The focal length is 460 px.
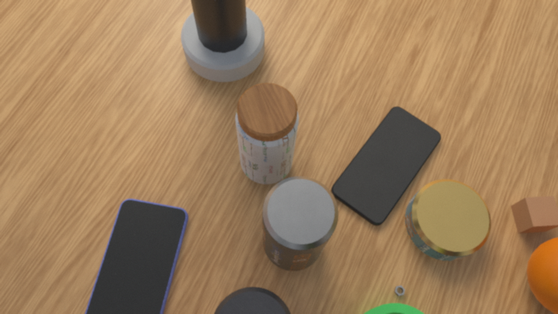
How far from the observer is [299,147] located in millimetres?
554

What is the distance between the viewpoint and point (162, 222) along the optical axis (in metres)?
0.505

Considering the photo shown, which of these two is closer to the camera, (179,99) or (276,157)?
(276,157)

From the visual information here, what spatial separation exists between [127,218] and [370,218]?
267 millimetres

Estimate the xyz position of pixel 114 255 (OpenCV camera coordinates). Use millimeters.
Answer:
(-174, 105, 490)

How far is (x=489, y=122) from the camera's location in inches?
22.65

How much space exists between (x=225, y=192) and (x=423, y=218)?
21.8cm

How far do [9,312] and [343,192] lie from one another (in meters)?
0.372

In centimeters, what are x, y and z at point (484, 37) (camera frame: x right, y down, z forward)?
(27.7, -16.2, 62.5)

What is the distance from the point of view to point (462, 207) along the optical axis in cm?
49.5

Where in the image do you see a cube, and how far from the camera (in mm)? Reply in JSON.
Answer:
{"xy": [535, 214], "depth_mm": 497}

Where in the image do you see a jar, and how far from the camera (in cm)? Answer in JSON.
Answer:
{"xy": [266, 132], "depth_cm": 41.5}

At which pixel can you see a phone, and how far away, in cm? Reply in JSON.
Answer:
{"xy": [385, 166], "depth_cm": 53.9}

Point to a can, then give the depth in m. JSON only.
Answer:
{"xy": [448, 220], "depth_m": 0.489}

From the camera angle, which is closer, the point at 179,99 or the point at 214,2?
the point at 214,2

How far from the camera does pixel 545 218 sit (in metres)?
0.496

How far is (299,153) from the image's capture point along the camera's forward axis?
0.551 meters

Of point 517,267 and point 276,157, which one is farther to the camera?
point 517,267

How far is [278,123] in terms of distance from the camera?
419 mm

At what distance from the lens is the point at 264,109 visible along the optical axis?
0.424 metres

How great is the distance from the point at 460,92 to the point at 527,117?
86mm
